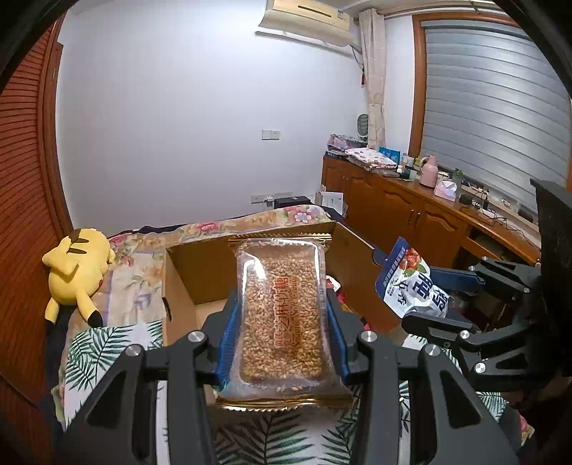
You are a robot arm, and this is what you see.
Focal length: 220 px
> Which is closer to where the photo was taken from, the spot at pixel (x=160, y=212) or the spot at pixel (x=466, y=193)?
The spot at pixel (x=466, y=193).
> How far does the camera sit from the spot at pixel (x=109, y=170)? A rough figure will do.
About 1.3 m.
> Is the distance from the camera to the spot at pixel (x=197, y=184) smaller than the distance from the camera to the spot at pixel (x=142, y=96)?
No.
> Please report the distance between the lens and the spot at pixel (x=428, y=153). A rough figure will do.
About 1.5 m.
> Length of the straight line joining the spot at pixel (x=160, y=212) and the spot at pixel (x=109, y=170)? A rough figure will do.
About 0.6 m.
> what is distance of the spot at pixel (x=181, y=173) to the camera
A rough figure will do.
About 1.6 m.
